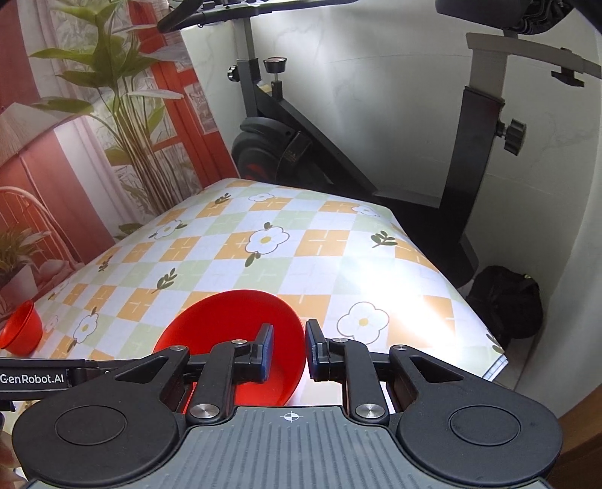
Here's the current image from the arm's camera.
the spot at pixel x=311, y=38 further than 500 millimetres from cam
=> Yes.
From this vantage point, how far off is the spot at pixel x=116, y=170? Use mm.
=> 591 millimetres.
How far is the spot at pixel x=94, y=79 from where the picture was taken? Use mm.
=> 449 millimetres.
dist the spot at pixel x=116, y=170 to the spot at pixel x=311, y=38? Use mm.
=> 720 millimetres.
